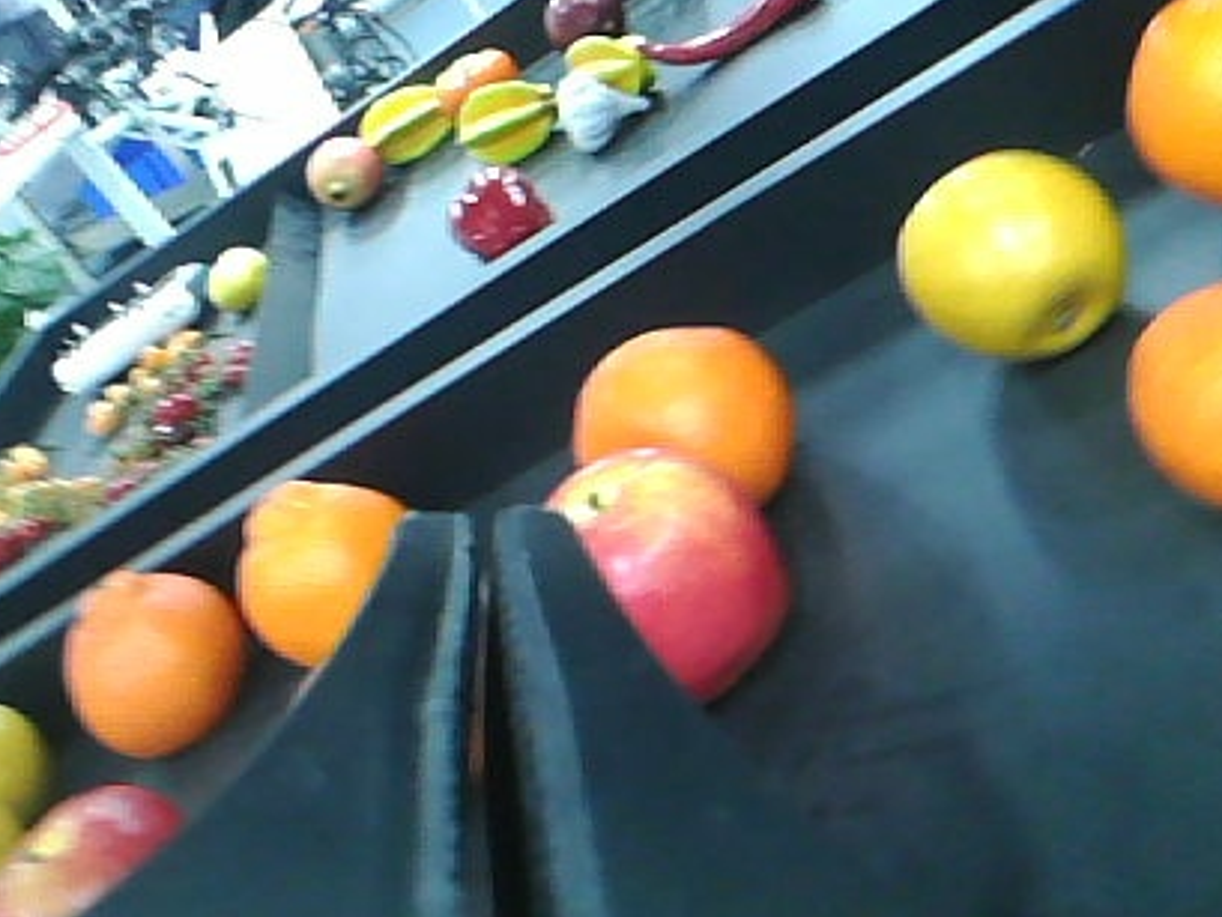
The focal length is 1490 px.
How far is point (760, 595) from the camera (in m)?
0.55
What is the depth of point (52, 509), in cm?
129.6
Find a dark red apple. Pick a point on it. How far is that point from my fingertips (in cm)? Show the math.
Where the fingertips would meet: at (481, 633), depth ≈ 12.0 cm
Dark red apple: at (688, 554), depth ≈ 53.3 cm
Ahead = object depth − fingertip depth = 53.3 − 12.0 = 41.3 cm
Right of the fingertips ≈ 7.4 cm
Down from the fingertips ≈ 7.5 cm
Straight-line distance = √(ahead² + right² + down²) = √(41.3² + 7.4² + 7.5²) = 42.6 cm
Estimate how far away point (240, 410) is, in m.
1.26
